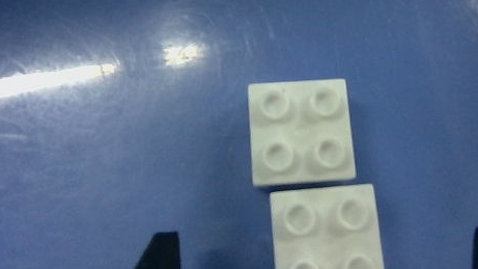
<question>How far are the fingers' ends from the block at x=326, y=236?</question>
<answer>1.9 centimetres</answer>
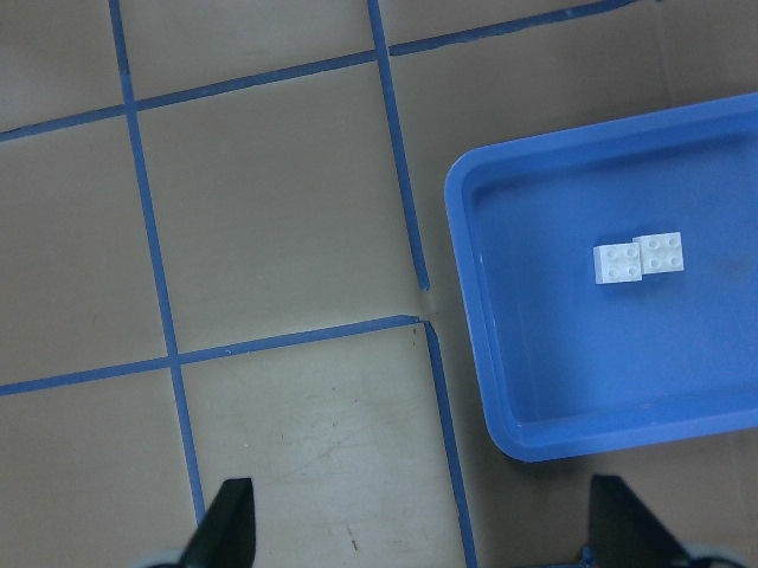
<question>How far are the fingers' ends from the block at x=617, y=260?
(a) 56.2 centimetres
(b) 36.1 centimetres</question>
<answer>b</answer>
